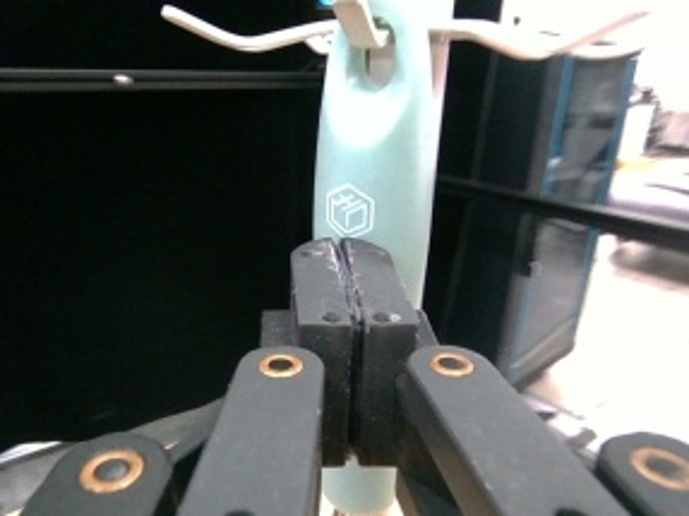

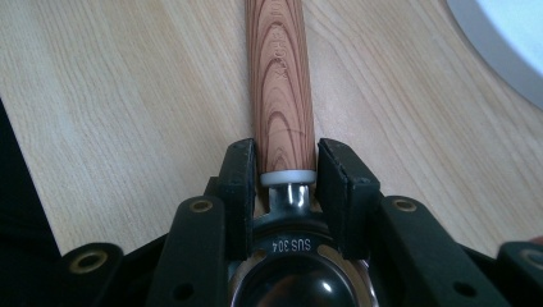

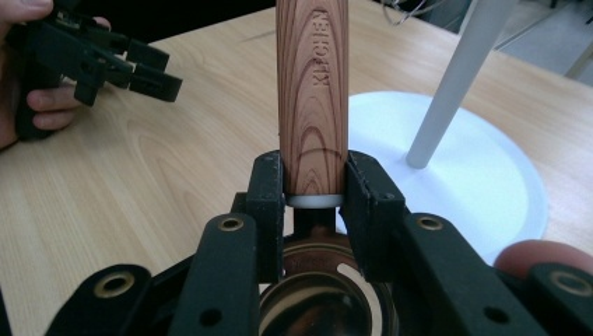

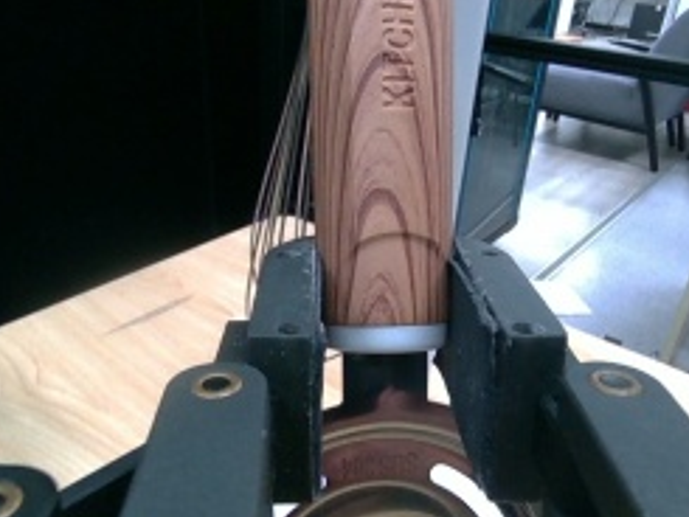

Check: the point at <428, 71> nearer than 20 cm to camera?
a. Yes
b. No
a
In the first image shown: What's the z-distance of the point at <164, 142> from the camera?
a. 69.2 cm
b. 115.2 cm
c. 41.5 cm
b
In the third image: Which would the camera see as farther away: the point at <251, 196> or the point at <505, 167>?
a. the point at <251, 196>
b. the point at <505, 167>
b
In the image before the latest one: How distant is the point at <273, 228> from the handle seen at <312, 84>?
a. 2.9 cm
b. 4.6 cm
b
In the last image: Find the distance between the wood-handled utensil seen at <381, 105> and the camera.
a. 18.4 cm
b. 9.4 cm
b
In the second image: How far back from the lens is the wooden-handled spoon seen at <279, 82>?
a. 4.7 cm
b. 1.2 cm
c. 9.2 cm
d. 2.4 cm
c
